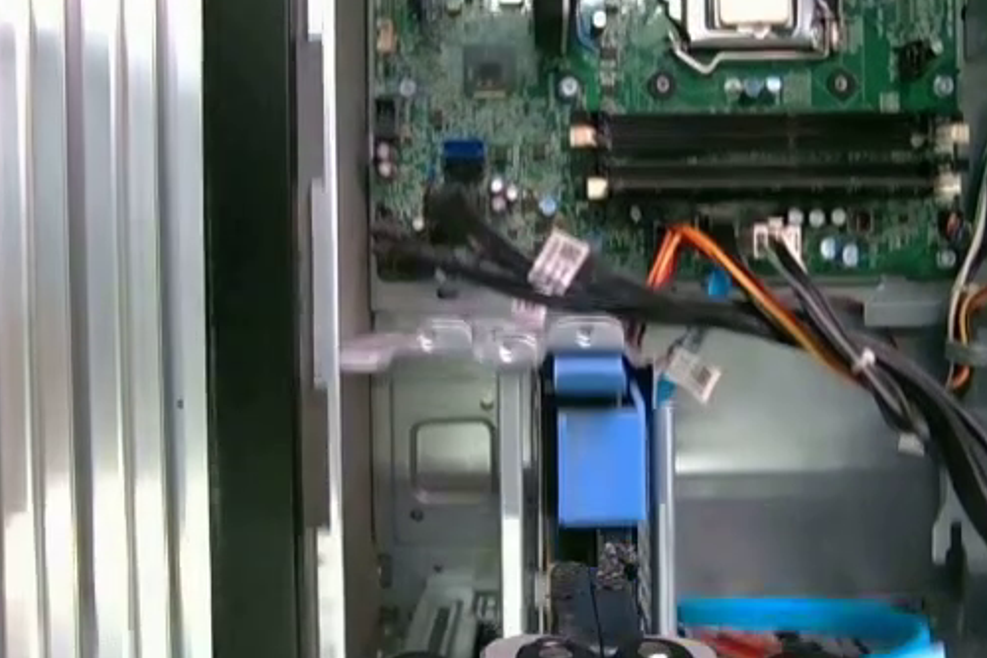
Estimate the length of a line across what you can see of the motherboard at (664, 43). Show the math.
Actual span ≈ 24.3 cm
Edge pixels: (374, 43), (956, 43)
Span in pixels = 956 - 374 = 582 px
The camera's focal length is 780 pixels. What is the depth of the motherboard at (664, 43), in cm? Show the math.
Depth = focal length × actual span / span in pixels = 780 × 24.3 / 582 = 32.6 cm
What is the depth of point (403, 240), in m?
0.288
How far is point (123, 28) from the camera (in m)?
0.338
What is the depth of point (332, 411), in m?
0.172
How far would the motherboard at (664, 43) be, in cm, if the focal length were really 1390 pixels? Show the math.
Depth = focal length × actual span / span in pixels = 1390 × 24.3 / 582 = 58.0 cm
